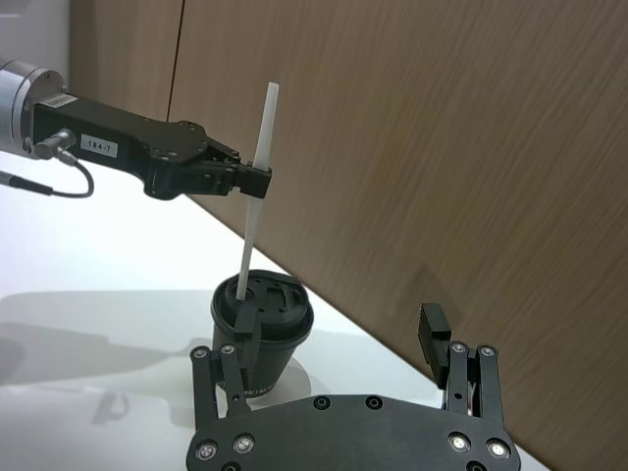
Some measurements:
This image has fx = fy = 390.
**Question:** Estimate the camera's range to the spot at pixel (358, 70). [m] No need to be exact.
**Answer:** 0.43 m.

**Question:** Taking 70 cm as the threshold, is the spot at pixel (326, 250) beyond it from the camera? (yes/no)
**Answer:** No.

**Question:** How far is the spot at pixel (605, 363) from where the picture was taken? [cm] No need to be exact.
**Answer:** 35 cm.

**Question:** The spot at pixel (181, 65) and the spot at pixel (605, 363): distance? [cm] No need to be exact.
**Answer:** 67 cm.

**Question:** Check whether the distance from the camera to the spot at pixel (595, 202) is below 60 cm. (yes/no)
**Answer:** Yes.

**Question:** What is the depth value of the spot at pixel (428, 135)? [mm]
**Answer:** 400 mm.

